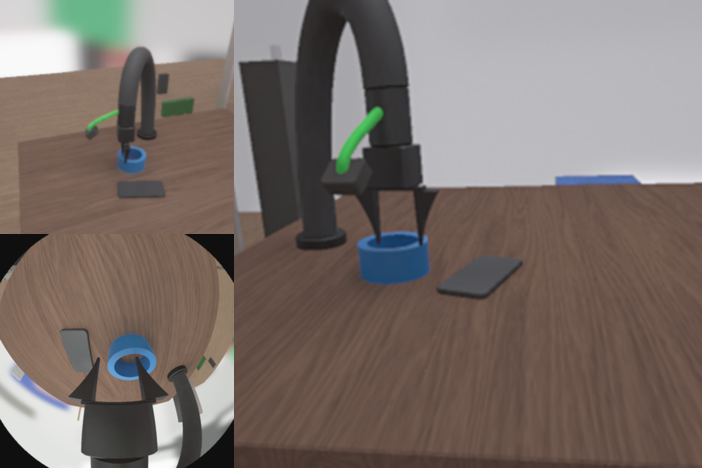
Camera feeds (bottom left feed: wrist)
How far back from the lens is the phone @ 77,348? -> ~7.5 inches
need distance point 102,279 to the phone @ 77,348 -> ~6.3 inches
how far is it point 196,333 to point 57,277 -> ~14.1 inches
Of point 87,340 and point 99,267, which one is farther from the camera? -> point 87,340
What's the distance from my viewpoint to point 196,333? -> ~6.2 inches
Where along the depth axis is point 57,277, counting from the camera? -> ~3.4 inches
